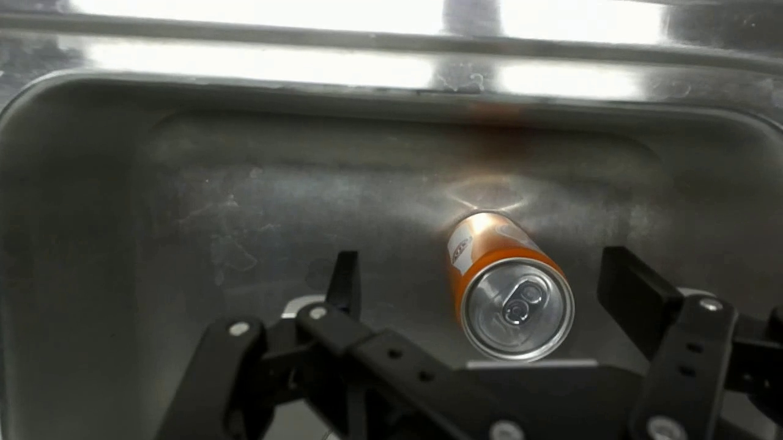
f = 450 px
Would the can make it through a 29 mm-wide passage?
no
